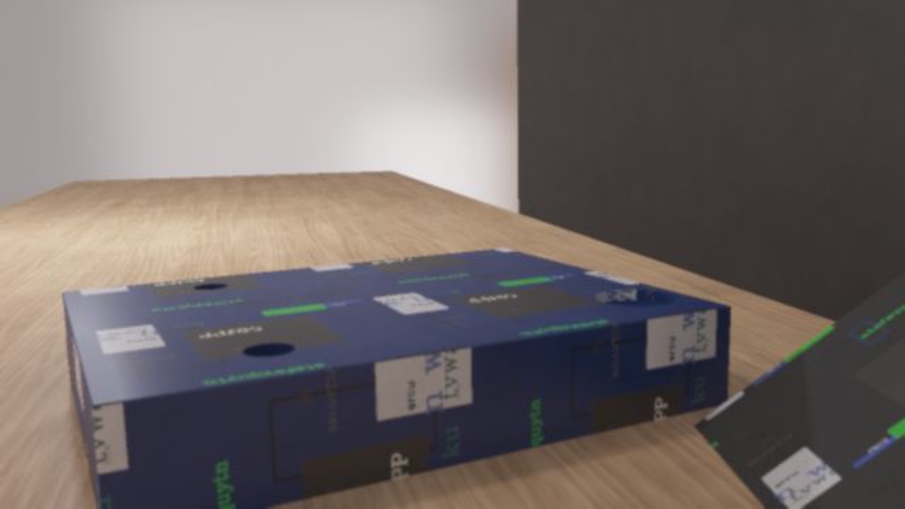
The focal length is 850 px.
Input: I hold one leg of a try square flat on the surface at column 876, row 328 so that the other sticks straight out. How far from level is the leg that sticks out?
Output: 53°.
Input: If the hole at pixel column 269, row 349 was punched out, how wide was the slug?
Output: 1.6 centimeters.
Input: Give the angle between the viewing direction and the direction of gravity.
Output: 81°.
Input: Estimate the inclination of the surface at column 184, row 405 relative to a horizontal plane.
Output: 90°.
